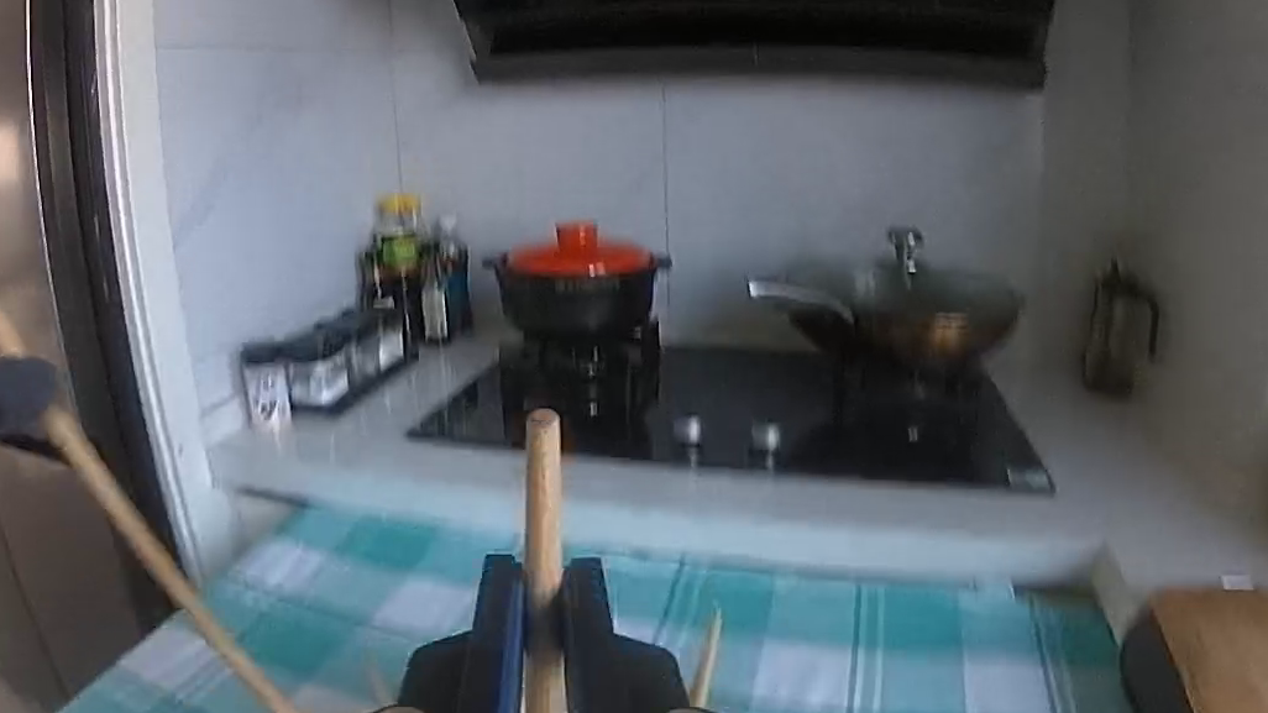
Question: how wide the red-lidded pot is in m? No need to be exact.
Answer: approx. 0.20 meters

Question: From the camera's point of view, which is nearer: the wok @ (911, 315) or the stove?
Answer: the wok

